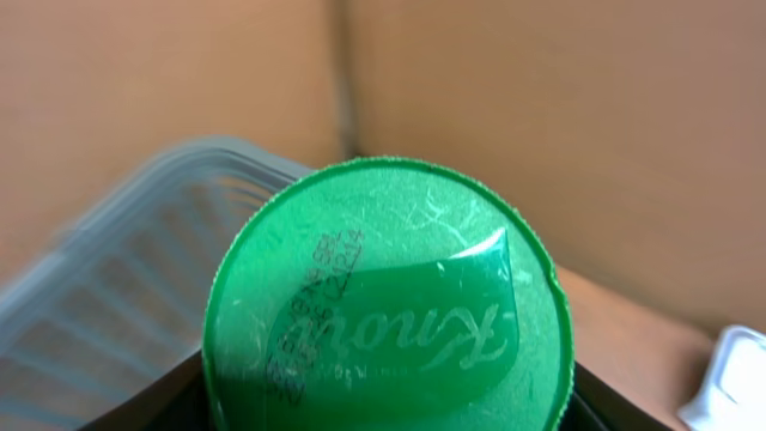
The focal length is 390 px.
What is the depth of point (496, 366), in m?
0.068
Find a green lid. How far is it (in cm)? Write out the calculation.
Position in the image: (389, 327)
Edges: (210, 295), (562, 293)
Span in pixels = √((562 - 210)² + (295 - 293)²) = 352 px
Physical span ≈ 6.5 cm
Distance from the camera = focal length · physical span / span in pixels = 390 · 6.5 / 352 = 7.2 cm
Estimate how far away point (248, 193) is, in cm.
41.9
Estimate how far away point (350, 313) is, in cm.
7.0
